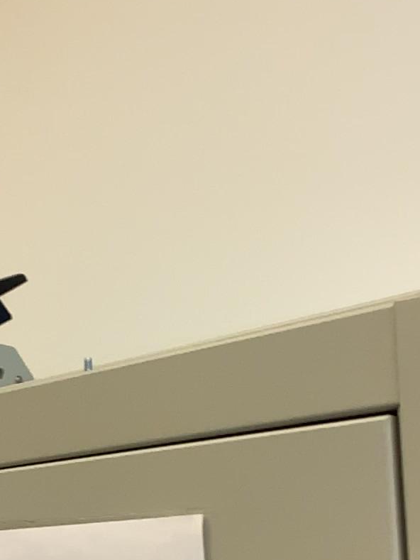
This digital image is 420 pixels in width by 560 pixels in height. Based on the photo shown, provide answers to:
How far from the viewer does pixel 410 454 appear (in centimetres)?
40

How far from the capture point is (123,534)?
1.62 feet

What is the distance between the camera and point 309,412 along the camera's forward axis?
44 cm

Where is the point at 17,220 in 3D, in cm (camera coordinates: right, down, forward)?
(-25, -8, 148)

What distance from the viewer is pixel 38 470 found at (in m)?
0.54

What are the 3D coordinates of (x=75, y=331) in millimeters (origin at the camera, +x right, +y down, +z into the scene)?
(-161, 62, 1353)

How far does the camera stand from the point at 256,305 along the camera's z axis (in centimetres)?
116

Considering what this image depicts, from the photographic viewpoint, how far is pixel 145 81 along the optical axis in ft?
4.42

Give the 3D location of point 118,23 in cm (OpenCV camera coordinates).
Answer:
(-11, -31, 140)

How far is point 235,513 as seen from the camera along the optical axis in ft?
1.49

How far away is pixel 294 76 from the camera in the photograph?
1.19 meters

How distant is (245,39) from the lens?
1.24 meters
